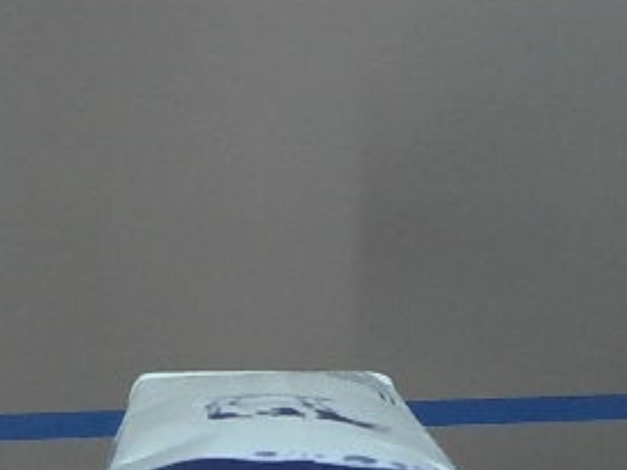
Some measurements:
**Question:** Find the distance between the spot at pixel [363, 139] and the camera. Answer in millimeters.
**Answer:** Roughly 442 millimeters.

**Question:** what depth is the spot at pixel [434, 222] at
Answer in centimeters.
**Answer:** Roughly 44.6 centimeters.

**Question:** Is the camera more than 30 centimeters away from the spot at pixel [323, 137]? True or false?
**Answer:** True.

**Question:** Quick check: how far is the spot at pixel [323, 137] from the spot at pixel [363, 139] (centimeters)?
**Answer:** Roughly 1.6 centimeters.

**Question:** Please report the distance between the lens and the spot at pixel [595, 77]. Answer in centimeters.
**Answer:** Roughly 45.7 centimeters.

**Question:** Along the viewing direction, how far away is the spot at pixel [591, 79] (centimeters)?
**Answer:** Roughly 45.7 centimeters.

